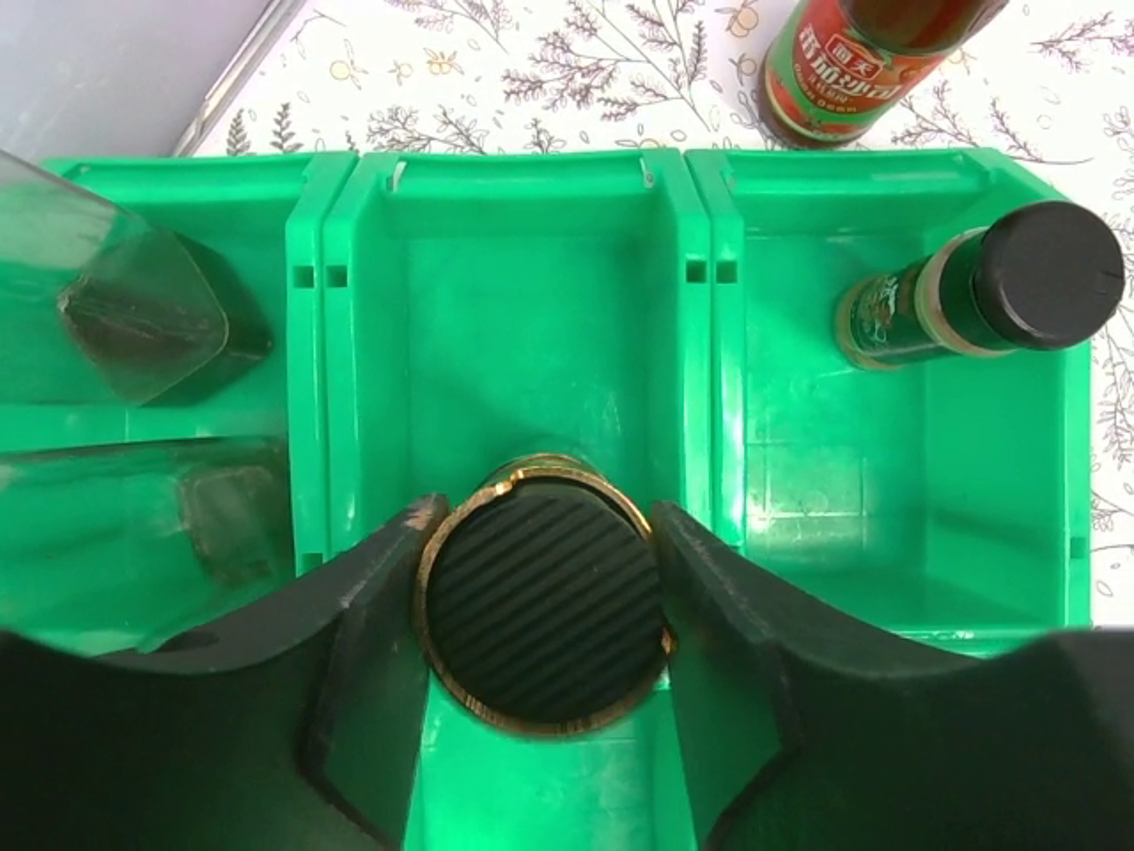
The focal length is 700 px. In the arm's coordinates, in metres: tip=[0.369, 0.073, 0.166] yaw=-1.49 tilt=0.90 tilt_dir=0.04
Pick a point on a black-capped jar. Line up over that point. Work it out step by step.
Black-capped jar: at (1030, 282)
Spot straight below the gripper: (546, 516)
Gap right in the image ≈ 0.132 m
Gap up in the image ≈ 0.060 m
Image right, in the arm's axes = (cos(yaw), sin(yaw)) = (cos(-1.49), sin(-1.49)) = (0.081, -0.997)
Image up, in the arm's axes = (-sin(yaw), cos(yaw)) = (0.997, 0.081)
Move = gap right × image right + gap up × image up = 0.132 × (0.081, -0.997) + 0.060 × (0.997, 0.081) = (0.071, -0.127) m
Target = tip + move = (0.369, 0.073) + (0.071, -0.127) = (0.440, -0.054) m
Length of the move = √(0.071² + (-0.127)²) = 0.145 m
Lined up to begin with (within 0.02 m)? 0.145 ≥ 0.02, so no
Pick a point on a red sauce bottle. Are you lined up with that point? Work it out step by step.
Red sauce bottle: at (844, 61)
Spot straight below the gripper: (546, 516)
Gap right in the image ≈ 0.100 m
Gap up in the image ≈ 0.141 m
Image right, in the arm's axes = (cos(yaw), sin(yaw)) = (cos(-1.49), sin(-1.49)) = (0.081, -0.997)
Image up, in the arm's axes = (-sin(yaw), cos(yaw)) = (0.997, 0.081)
Move = gap right × image right + gap up × image up = 0.100 × (0.081, -0.997) + 0.141 × (0.997, 0.081) = (0.149, -0.088) m
Target = tip + move = (0.369, 0.073) + (0.149, -0.088) = (0.518, -0.015) m
Length of the move = √(0.149² + (-0.088)²) = 0.173 m
Lined up (within 0.02 m)? 0.173 ≥ 0.02, so no
